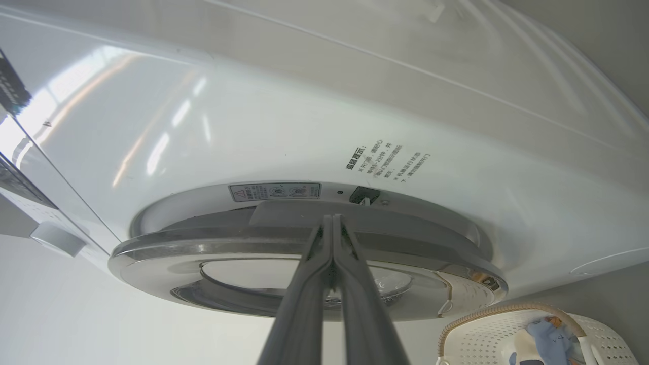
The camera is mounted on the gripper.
(1) What's the distance between the spot at 593,308 and the spot at 526,323 (cm)?
Solution: 10.9
(2) What's the z-distance of the spot at 541,338 from the camera (cm)?
Solution: 39.7
(3) What's the range from the camera to the spot at 526,323 (cm)?
Solution: 40.8
(4) how far away is the spot at 593,308 from the camera in this shot
(in cm)
Solution: 38.3
